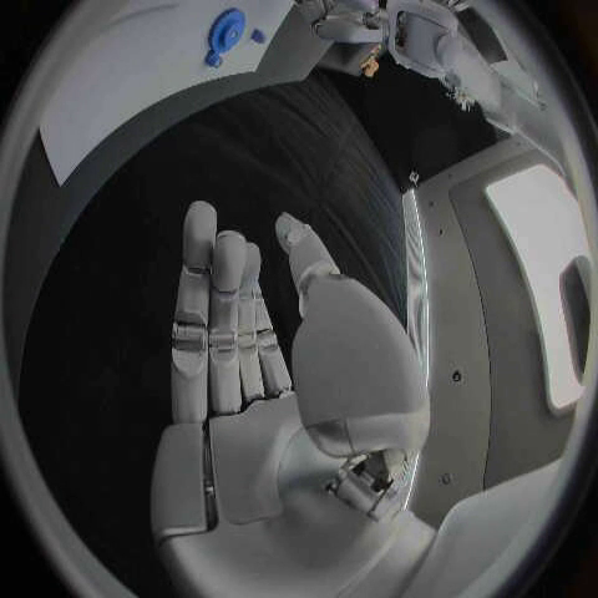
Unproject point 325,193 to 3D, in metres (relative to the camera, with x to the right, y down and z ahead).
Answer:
(0.216, -0.568, 1.041)

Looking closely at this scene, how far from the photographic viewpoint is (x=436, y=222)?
1.603 m

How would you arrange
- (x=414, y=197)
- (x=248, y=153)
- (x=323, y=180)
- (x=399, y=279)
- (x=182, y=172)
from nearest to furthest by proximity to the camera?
(x=182, y=172), (x=248, y=153), (x=323, y=180), (x=399, y=279), (x=414, y=197)

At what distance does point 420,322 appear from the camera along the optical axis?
1496 mm

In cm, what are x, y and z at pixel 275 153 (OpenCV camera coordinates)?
(-10.2, -66.5, 82.6)

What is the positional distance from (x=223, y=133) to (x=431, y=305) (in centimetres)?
213.4

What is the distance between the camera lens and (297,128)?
0.972m

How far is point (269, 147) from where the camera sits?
806 millimetres

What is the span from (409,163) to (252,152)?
2625 mm

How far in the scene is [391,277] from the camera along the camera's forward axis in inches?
58.43

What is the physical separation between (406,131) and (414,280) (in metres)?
1.804

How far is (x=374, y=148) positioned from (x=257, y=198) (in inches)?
88.13

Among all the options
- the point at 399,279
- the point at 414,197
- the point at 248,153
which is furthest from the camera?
the point at 414,197

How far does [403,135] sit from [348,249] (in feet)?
7.127

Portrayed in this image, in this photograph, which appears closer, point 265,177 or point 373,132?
point 265,177

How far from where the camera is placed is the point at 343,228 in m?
1.101

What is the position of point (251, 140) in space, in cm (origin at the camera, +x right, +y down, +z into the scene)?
(-22.9, -68.2, 73.4)

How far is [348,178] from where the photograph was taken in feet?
4.132

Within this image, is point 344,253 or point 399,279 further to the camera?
point 399,279

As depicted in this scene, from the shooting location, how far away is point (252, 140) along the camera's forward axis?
2.423ft

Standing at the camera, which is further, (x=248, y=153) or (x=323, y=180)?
(x=323, y=180)

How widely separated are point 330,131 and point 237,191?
1.194 m

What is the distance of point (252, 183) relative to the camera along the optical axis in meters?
0.716
